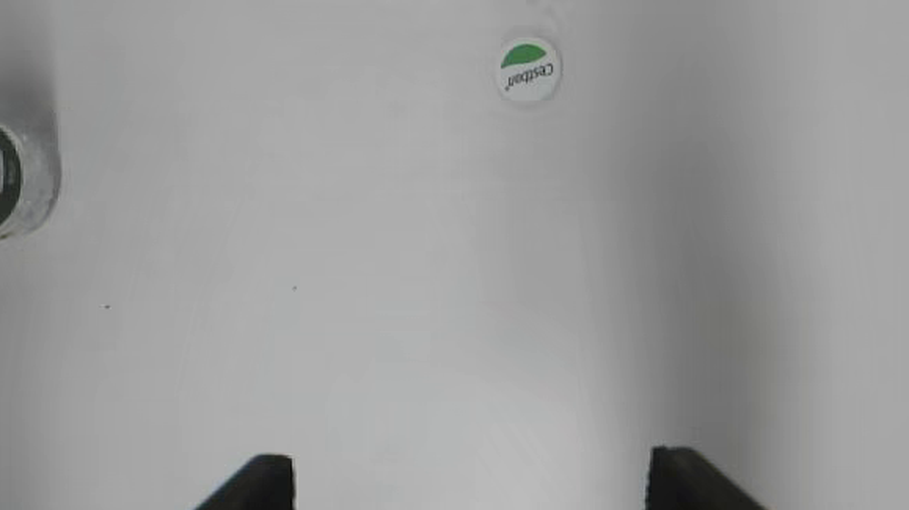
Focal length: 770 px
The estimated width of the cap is 1.1 in.
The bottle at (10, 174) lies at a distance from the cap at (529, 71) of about 9.6 in.
